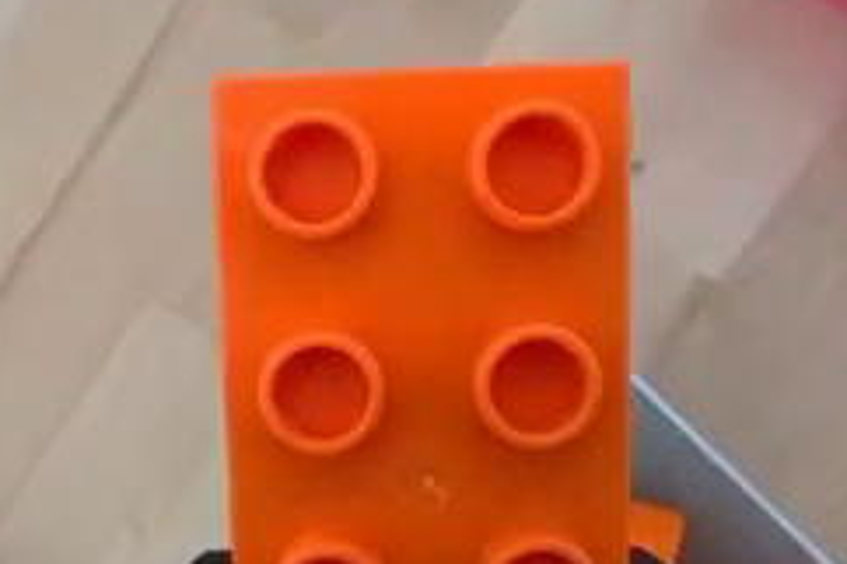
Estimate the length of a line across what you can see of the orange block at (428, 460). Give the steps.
Physical span ≈ 3.2 cm
Edge pixels: (228, 467), (627, 455)
Span in the image = √((627 - 228)² + (467 - 455)²) = 399 px
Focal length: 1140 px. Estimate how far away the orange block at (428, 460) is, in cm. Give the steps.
Depth = focal length × physical span / span in the image = 1140 × 3.2 / 399 = 9.1 cm
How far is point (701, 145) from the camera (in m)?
0.318
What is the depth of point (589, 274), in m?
0.089
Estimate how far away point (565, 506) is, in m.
0.090
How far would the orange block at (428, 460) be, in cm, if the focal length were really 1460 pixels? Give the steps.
Depth = focal length × physical span / span in the image = 1460 × 3.2 / 399 = 11.7 cm
